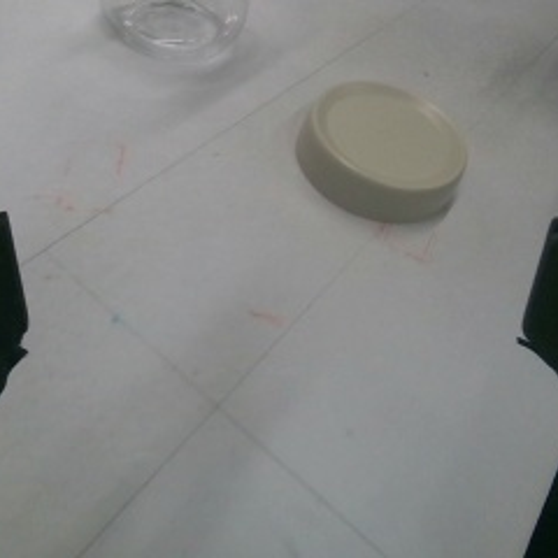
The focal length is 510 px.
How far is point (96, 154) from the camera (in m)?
0.23
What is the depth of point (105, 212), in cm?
21.4
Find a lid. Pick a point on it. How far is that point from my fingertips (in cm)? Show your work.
Where the fingertips would meet: pixel (266, 257), depth ≈ 10.8 cm
Lid: pixel (380, 152), depth ≈ 23.8 cm
Ahead = object depth − fingertip depth = 23.8 − 10.8 = 13.0 cm
Right of the fingertips ≈ 5.9 cm
Down from the fingertips ≈ -5.6 cm
Straight-line distance = √(ahead² + right² + down²) = √(13.0² + 5.9² + (-5.6)²) = 15.3 cm
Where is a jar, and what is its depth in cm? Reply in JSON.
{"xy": [175, 26], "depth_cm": 30.0}
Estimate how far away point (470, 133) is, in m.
0.29
